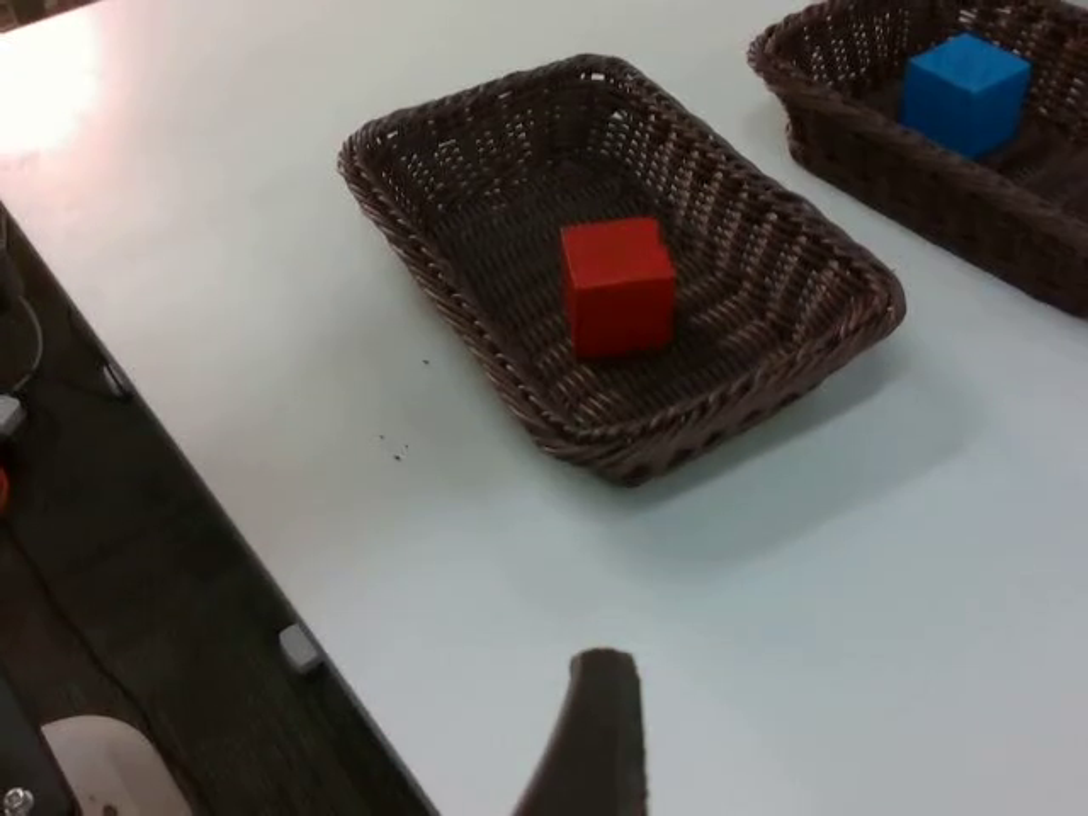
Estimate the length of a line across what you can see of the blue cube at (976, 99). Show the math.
Physical size: about 7.5 cm
Opposite edges: (908, 68), (1019, 119)
Size in pixels = sqrt((1019 - 908)^2 + (119 - 68)^2) = 122 px
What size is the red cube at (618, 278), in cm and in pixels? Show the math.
Physical size: about 6.6 cm
Opposite edges: (611, 222), (628, 352)
Size in pixels = sqrt((628 - 611)^2 + (352 - 222)^2) = 131 px
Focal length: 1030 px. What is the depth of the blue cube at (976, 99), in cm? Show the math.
Depth = focal length * physical size / size in pixels = 1030 * 7.5 / 122 = 63.3 cm
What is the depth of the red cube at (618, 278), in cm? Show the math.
Depth = focal length * physical size / size in pixels = 1030 * 6.6 / 131 = 51.9 cm
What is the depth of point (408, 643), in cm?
44.0
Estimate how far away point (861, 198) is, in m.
0.628
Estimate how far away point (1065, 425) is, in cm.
50.8
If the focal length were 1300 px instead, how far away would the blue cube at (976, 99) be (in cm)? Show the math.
Depth = focal length * physical size / size in pixels = 1300 * 7.5 / 122 = 79.9 cm
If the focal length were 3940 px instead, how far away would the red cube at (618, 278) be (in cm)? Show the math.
Depth = focal length * physical size / size in pixels = 3940 * 6.6 / 131 = 198.5 cm
